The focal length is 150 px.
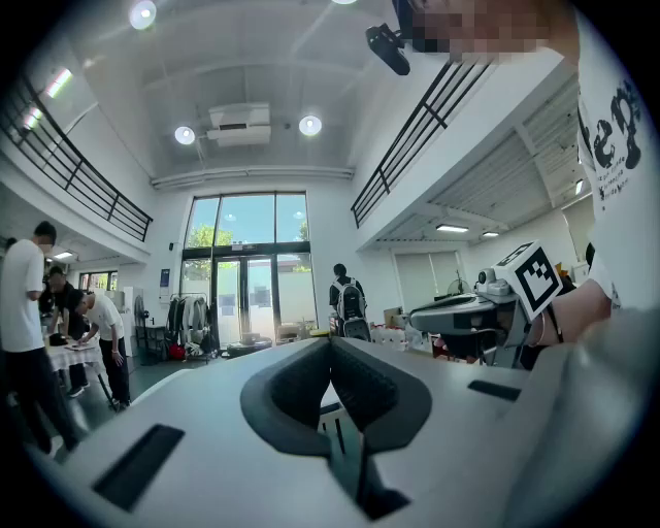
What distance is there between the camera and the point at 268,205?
4.971 metres

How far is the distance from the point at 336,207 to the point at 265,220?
8.007ft

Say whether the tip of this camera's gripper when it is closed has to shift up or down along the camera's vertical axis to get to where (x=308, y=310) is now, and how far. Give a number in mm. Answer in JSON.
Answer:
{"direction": "down", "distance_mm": 1367}

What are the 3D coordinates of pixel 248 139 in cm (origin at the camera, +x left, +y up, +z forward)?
(242.1, 362.0, 359.8)

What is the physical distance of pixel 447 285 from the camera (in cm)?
572.7

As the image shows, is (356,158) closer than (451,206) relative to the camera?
No

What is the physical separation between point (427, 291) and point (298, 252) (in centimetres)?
494.3

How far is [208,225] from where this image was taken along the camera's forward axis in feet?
13.978

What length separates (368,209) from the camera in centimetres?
427.9

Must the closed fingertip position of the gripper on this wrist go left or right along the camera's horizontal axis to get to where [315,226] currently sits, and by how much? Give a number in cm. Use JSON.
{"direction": "left", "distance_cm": 48.2}

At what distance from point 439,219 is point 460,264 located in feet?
14.355

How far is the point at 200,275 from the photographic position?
3804 millimetres

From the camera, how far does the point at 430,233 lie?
488.1cm

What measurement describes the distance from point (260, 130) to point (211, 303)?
5.086m

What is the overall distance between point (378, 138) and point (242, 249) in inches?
193.97

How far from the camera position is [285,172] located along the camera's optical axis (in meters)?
4.709

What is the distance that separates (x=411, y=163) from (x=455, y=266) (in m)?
5.999

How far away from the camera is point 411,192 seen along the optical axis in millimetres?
2450

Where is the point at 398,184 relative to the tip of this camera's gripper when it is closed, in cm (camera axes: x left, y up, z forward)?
(-134.7, 158.8, 263.2)

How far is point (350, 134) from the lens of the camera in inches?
170.35

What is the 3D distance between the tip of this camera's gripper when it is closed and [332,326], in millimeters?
3542

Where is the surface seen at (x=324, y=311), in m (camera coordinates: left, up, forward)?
(0.157, -1.432, 4.297)

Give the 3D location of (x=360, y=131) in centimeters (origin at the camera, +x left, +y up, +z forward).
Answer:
(-93.5, 399.3, 390.3)

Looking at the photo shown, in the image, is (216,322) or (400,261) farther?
(400,261)

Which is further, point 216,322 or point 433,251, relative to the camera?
point 433,251
